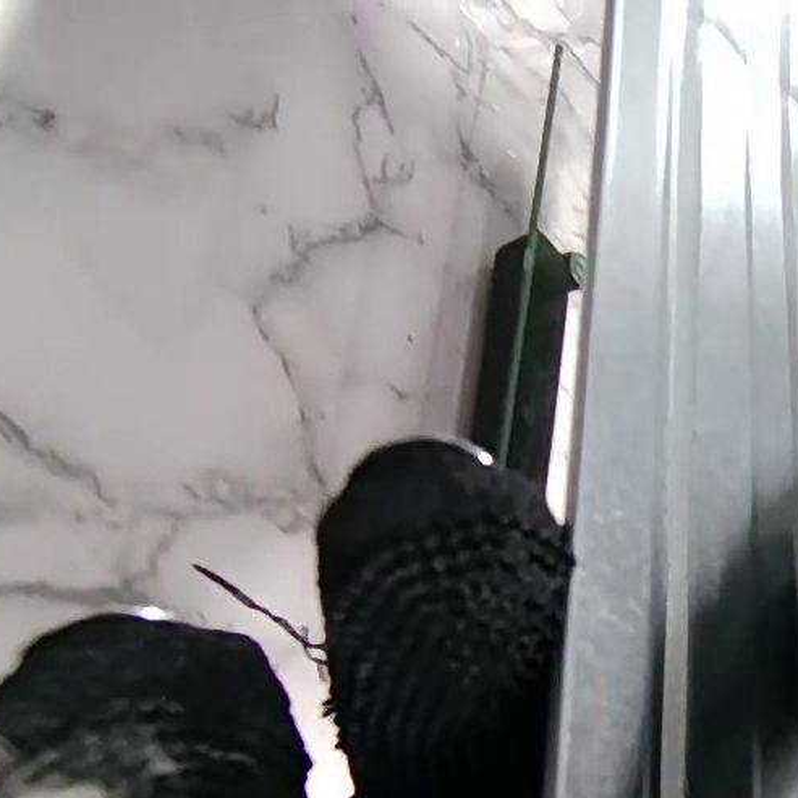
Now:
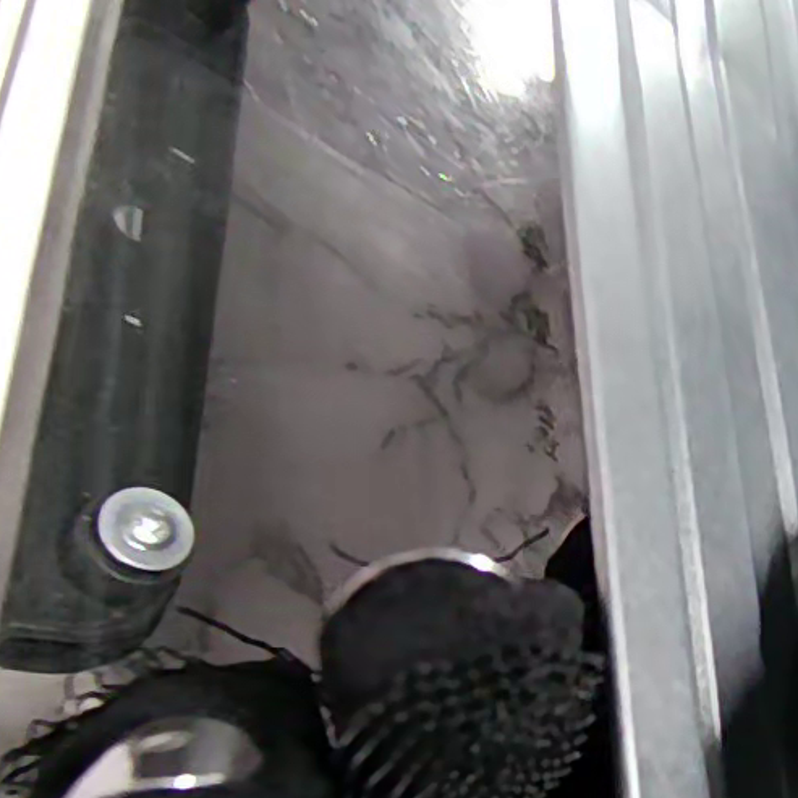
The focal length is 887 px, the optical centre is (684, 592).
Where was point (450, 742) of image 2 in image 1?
on the gripper
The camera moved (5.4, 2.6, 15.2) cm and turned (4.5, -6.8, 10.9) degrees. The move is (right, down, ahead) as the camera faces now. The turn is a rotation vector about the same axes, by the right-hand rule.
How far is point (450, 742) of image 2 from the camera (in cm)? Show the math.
In image 1: it moves with the camera, so can't triangulate
Depth by eye ≈ 7.1 cm
